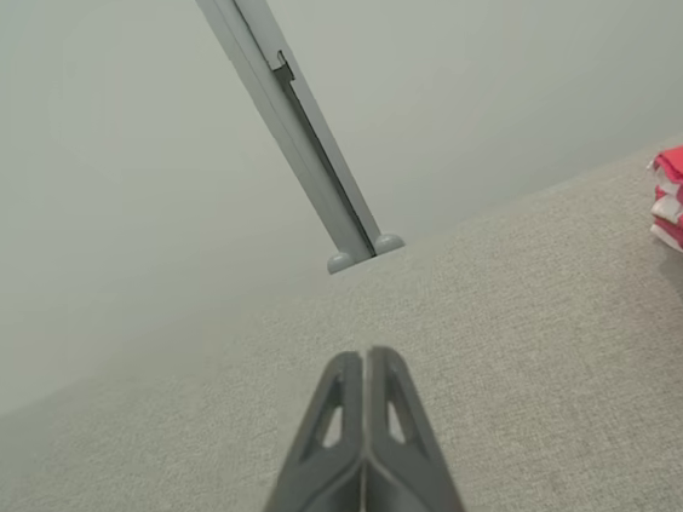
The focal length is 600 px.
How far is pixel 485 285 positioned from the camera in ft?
1.206

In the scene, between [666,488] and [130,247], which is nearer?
[666,488]

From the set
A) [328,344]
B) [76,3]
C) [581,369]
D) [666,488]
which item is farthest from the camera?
[76,3]

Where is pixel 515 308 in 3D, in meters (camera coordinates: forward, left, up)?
(0.332, -0.096, -0.029)

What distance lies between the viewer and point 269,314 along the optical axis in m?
0.485

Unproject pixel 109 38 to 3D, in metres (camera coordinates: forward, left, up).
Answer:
(0.735, 0.275, 0.256)

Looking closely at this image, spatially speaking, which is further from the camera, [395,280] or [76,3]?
[76,3]

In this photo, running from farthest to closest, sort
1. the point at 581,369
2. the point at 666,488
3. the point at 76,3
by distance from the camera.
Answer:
1. the point at 76,3
2. the point at 581,369
3. the point at 666,488

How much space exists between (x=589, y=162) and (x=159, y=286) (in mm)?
624

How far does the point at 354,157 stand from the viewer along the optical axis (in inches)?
30.96

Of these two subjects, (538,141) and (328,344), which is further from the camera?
(538,141)

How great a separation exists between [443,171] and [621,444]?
23.34 inches

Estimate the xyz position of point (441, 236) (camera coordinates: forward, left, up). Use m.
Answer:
(0.485, -0.079, 0.015)

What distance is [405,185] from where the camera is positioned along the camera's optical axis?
0.801 metres

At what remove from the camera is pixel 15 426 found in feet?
1.782

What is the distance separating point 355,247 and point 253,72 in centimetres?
26.8

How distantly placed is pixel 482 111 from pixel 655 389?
558 millimetres

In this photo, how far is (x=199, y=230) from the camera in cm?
85.1

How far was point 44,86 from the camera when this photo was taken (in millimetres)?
766

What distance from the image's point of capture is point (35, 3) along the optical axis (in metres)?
0.720

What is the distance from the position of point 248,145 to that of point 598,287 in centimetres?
56.3

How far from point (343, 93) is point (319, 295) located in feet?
1.177

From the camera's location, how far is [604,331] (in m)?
0.282
